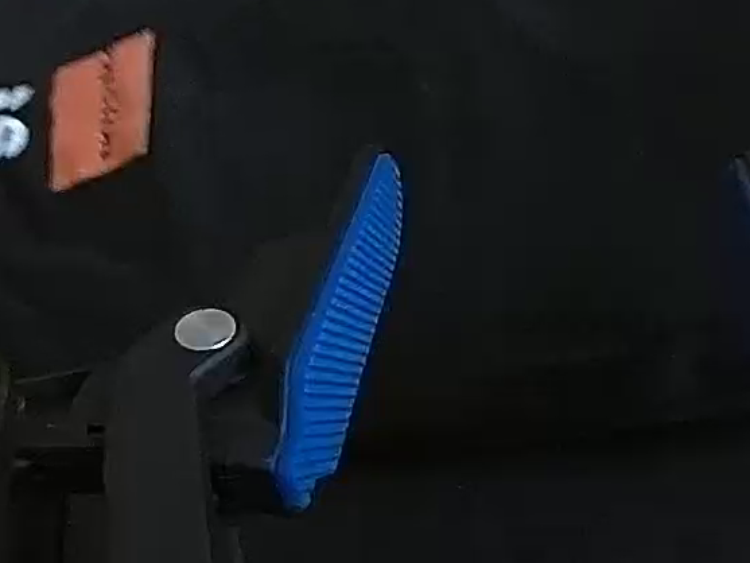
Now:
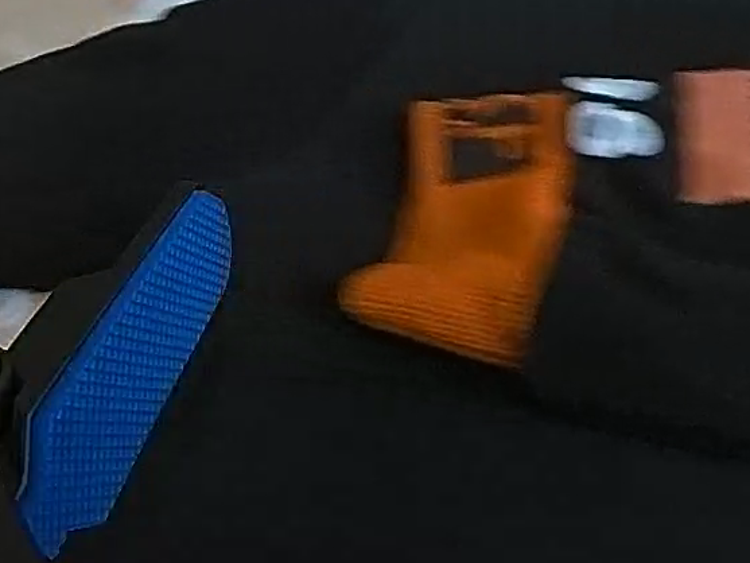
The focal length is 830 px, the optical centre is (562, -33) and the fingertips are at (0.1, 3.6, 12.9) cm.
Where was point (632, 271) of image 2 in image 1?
out of view
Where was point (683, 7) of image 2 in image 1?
[93, 4]
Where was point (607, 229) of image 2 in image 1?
out of view
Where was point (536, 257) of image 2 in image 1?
out of view
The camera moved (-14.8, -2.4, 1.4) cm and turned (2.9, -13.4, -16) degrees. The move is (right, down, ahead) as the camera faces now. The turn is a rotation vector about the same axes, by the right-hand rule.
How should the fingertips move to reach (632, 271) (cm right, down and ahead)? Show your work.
Match in image 1: out of view, so can't triangulate
Estimated depth ≈ 19.0 cm
Right of the camera ≈ 1.7 cm
Down from the camera ≈ 7.3 cm
From the fingertips = (right, down, depth) - fingertips = (1.7, 7.3, 19.0) - (0.1, 3.6, 12.9) = (1.6, 3.7, 6.1) cm
Is that point where the fingertips would close? no
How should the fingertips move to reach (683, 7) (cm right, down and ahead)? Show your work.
Match in image 1: (93, 4)
Lens distortion: too large to triangulate
Estimated depth ≈ 27.1 cm
Right of the camera = (x - centre x) × depth / focal length = (683 - 562) × 27.1 / 830 = 4.0 cm
Down from the camera = (y - centre y) × depth / focal length = (7 - (-33)) × 27.1 / 830 = 1.3 cm
From the fingertips = (right, down, depth) - fingertips = (4.0, 1.3, 27.1) - (0.1, 3.6, 12.9) = (3.9, -2.3, 14.2) cm
Is that point where the fingertips would close? no
